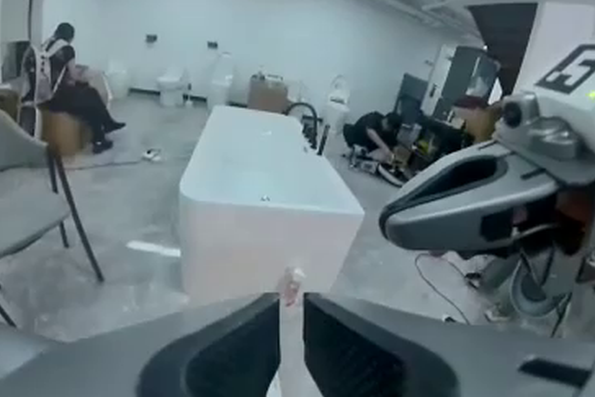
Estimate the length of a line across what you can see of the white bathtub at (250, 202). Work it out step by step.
Physical size ≈ 72.4 cm
Edge pixels: (179, 207), (354, 196)
Size in the image = √((354 - 179)² + (207 - 196)²) = 175 px
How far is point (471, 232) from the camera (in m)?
0.12
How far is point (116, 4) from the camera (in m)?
3.27
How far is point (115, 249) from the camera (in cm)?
115.8
